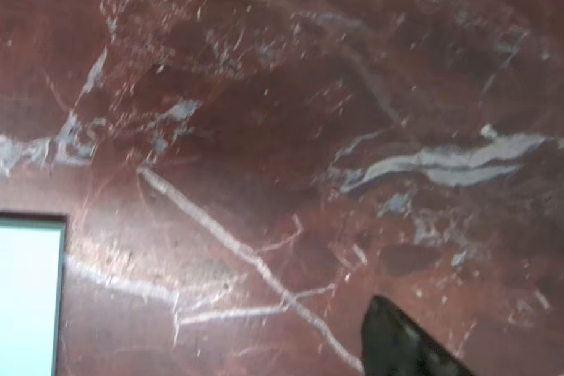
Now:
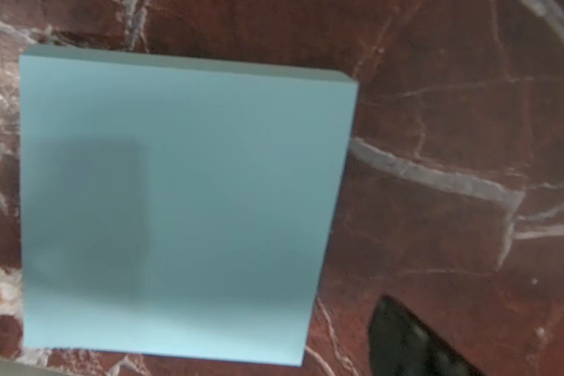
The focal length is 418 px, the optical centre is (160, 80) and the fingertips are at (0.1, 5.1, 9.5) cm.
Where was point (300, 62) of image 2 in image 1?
[44, 219]
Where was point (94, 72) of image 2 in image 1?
out of view
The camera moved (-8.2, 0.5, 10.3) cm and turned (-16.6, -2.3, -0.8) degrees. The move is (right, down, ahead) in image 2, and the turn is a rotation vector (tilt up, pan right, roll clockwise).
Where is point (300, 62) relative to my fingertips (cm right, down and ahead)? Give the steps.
Match in image 1: (44, 219)
Lens distortion: small
Corrected for the turn = (44, 219) rotated by (16.6, 2.3, 0.8) degrees = (66, 91)
Shift in x = 66 - 300 = -234 px
Pixels from centre = 66 - 160 = -94 px
Depth = (focal length * move right - pixels from centre * move ahead) / shift = (418 * (-8.2) - (-94) * 10.3) / (-234) = (-3427.6 - (-968.2)) / (-234) = -2459.4 / (-234) = 10.5 cm
Right of the camera = (x - centre x) * depth / focal length = (300 - 160) * 10.5 / 418 = 3.5 cm
Down from the camera = (y - centre y) * depth / focal length = (62 - 80) * 10.5 / 418 = -0.5 cm
Offset = (right, down, depth) - fingertips = (3.5, -0.5, 10.5) - (0.1, 5.1, 9.5) = (3.4, -5.6, 1.0) cm
Between the fingers? no
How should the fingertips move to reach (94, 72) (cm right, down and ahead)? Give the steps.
Match in image 1: out of view, so can't triangulate
Depth: about 9.5 cm
Right of the camera = (x - centre x) * depth / focal length = (94 - 160) * 9.5 / 418 = -1.5 cm
Down from the camera = (y - centre y) * depth / focal length = (72 - 80) * 9.5 / 418 = -0.2 cm
Offset = (right, down, depth) - fingertips = (-1.5, -0.2, 9.5) - (0.1, 5.1, 9.5) = (-1.6, -5.3, 0.0) cm
Between the fingers? no
